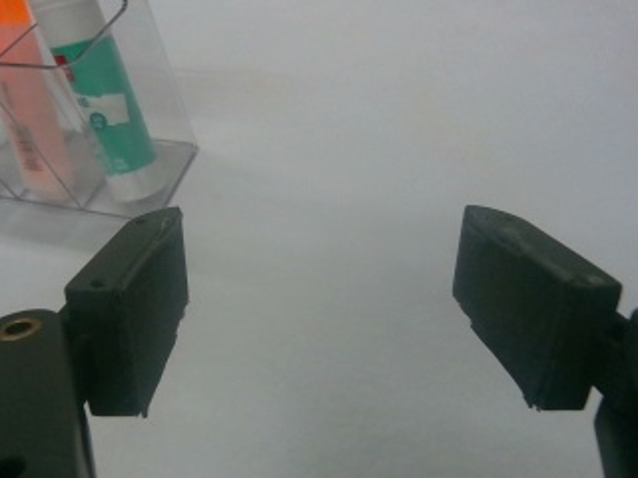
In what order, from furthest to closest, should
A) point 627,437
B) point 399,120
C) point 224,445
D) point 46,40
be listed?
point 399,120, point 46,40, point 224,445, point 627,437

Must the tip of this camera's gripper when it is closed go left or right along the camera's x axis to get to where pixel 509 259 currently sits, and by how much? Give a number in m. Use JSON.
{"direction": "right", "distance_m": 0.035}

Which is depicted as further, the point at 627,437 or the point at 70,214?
the point at 70,214

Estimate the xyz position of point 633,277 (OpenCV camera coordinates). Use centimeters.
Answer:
(12.7, 1.6, 18.3)

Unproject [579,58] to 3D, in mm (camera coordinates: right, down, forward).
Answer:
(159, -111, 275)

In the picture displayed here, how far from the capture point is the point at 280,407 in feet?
0.513

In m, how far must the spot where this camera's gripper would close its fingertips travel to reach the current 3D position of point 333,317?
0.069

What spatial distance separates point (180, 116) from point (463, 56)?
0.183 m

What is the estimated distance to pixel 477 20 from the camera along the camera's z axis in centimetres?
30.7

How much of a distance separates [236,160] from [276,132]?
30 mm

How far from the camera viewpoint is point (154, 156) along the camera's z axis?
0.667 feet

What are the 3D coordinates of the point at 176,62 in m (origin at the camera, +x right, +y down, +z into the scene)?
(-0.101, -0.124, 0.299)

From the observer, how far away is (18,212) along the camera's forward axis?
22.0cm

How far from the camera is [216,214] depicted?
0.213 m

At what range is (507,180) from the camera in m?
0.218

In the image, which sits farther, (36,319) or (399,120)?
(399,120)

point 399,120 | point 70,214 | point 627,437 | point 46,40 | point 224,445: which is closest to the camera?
point 627,437

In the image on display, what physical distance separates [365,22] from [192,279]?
0.762 feet

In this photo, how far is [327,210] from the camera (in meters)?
0.211

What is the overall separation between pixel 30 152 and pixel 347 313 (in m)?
0.156

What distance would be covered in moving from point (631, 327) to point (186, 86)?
0.275m

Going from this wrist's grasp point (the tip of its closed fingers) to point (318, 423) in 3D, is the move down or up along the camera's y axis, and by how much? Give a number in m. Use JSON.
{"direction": "down", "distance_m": 0.059}

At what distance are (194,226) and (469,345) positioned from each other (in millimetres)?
133

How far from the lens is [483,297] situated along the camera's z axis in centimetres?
9.4

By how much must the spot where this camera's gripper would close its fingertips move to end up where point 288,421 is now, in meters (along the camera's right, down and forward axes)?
(-0.012, 0.058, 0.041)

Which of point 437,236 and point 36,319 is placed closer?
point 36,319

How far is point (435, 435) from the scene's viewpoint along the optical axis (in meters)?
0.150
